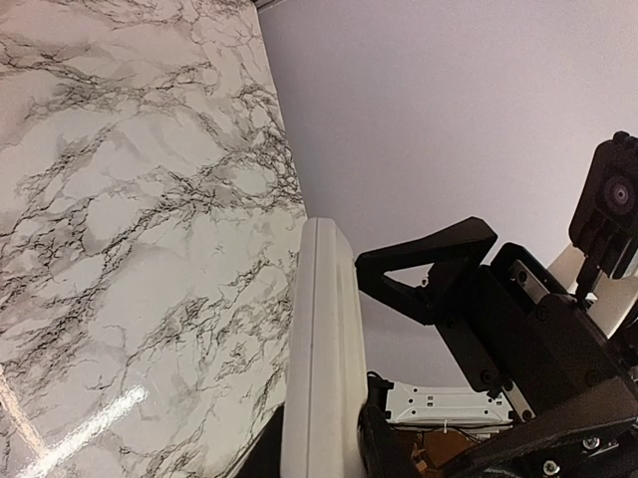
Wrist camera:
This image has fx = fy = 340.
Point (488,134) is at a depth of 520 millimeters.
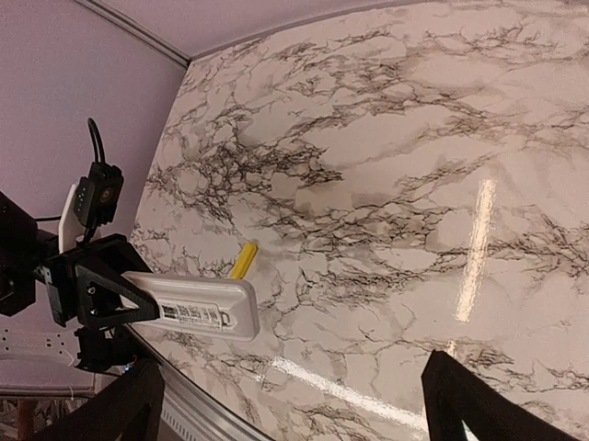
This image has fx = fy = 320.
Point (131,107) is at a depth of 754 millimeters.
